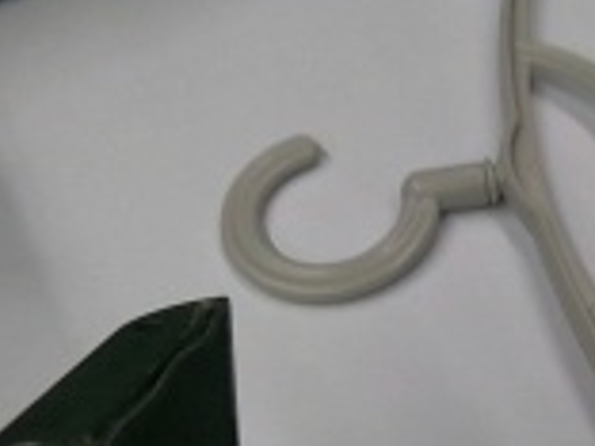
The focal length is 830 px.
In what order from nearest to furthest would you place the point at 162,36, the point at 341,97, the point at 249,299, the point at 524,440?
the point at 524,440 < the point at 249,299 < the point at 341,97 < the point at 162,36

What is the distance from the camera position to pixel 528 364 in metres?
0.211

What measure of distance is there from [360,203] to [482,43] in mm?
86

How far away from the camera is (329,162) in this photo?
272 millimetres

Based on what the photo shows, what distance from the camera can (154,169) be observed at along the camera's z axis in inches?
11.13

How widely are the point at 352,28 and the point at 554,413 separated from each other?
171 mm

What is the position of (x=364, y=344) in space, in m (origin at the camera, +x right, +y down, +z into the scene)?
(0.018, 0.033, 0.225)

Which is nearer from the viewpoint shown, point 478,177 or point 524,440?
point 524,440

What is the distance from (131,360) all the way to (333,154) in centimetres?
19.5

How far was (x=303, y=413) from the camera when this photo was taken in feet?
0.706

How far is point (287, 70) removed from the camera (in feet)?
0.999

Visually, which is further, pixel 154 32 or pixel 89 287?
pixel 154 32

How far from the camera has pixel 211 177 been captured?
277mm

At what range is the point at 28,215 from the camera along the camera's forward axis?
0.279 meters

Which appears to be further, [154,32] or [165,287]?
[154,32]

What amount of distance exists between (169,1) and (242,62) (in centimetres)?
5.0

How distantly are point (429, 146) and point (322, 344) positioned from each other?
0.080 meters

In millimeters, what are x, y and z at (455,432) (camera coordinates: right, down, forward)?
(40, 53, 203)

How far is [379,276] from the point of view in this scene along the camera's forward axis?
235mm

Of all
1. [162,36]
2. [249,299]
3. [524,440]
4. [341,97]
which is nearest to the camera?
[524,440]

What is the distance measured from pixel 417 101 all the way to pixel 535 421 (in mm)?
125

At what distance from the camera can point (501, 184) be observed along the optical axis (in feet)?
0.799

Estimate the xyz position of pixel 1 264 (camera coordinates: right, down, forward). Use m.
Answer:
(-0.085, 0.013, 0.267)
